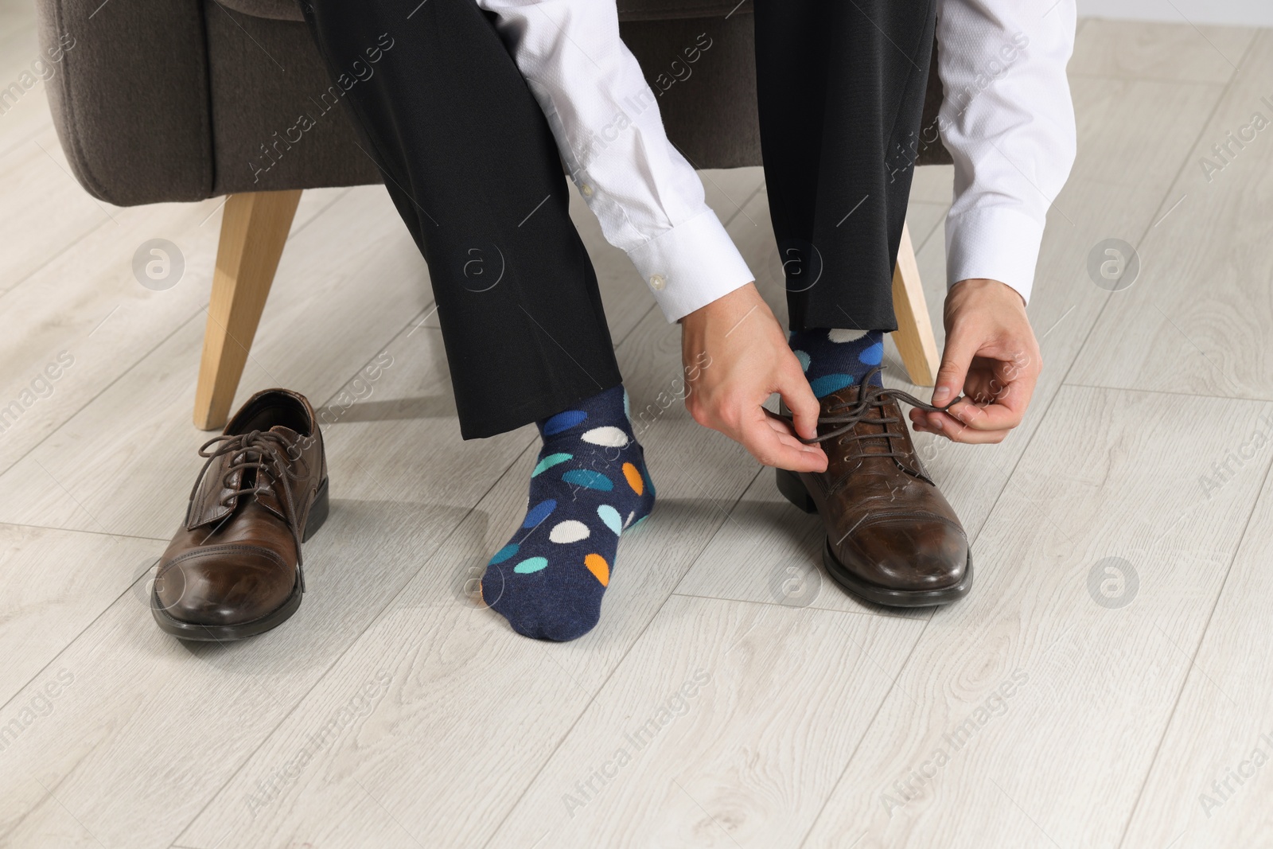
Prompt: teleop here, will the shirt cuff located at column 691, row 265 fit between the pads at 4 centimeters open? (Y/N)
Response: N

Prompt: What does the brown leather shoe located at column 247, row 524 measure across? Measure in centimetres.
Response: 9

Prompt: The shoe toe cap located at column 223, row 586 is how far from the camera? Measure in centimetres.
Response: 123

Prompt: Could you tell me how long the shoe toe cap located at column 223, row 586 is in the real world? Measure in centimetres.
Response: 10

